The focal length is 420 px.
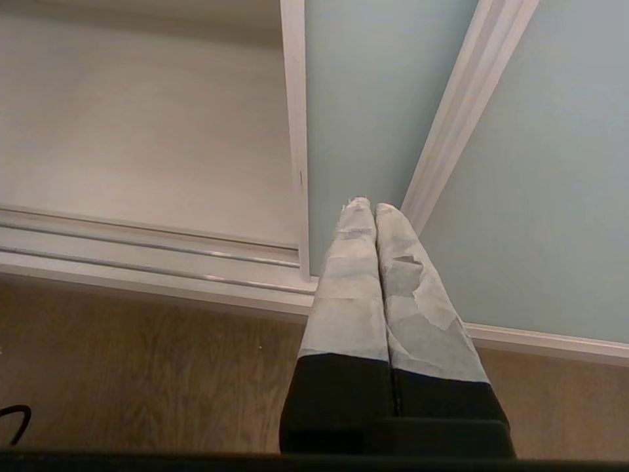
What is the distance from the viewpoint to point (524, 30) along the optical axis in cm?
20.6

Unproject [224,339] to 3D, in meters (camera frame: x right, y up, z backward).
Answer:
(-0.146, -0.169, -0.692)

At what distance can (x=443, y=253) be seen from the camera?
44.2 cm

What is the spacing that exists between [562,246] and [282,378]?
1.473 ft

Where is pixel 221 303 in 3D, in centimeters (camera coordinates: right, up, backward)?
(-15.6, -11.3, -71.5)

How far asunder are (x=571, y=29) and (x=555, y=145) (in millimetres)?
98

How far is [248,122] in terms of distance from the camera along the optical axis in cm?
78.1

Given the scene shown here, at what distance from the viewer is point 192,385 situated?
664 millimetres

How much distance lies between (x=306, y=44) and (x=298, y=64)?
0.052 feet

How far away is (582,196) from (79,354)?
0.723 meters

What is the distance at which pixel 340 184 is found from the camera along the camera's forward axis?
1.319 ft

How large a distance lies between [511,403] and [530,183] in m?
0.464

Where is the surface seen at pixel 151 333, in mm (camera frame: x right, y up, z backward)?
(-265, -159, -696)

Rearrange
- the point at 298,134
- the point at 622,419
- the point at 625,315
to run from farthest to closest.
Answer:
the point at 622,419 → the point at 625,315 → the point at 298,134

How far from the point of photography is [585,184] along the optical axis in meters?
0.316

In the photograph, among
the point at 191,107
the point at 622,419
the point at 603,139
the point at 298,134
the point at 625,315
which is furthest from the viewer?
the point at 191,107

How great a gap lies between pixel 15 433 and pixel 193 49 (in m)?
0.731

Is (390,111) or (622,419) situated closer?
(390,111)

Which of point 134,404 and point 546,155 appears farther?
point 134,404

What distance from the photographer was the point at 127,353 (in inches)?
26.92

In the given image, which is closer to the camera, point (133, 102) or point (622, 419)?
point (622, 419)

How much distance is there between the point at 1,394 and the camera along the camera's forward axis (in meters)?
0.657

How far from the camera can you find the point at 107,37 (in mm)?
865
